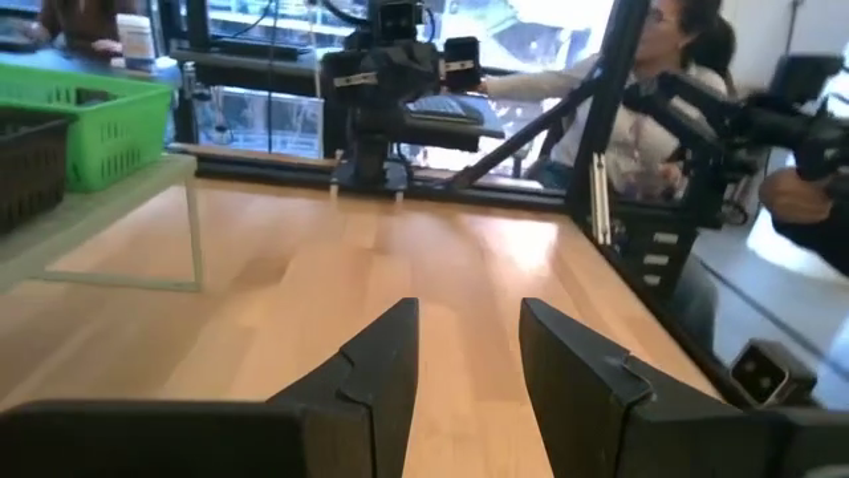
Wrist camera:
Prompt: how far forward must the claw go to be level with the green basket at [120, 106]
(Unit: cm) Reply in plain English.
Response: The fingertips would draw even with the green basket at [120, 106] after a forward move of 19.2 centimetres.

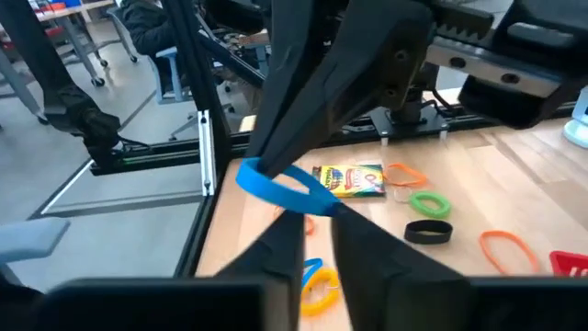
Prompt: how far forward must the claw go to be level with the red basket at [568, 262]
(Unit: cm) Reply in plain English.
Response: The fingertips would draw even with the red basket at [568, 262] after a forward move of 12.0 centimetres.

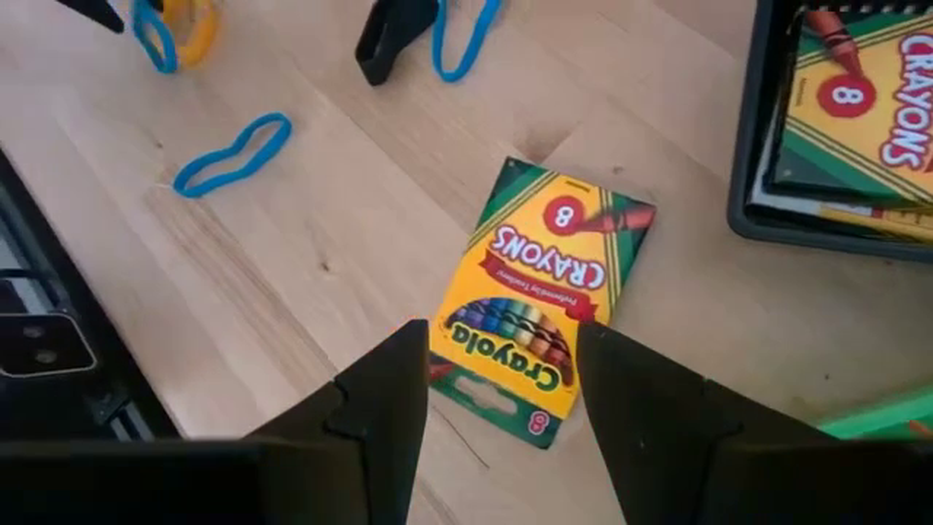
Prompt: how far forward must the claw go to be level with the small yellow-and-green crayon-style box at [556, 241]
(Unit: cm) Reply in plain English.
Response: The fingertips would draw even with the small yellow-and-green crayon-style box at [556, 241] after a forward move of 10.0 centimetres.

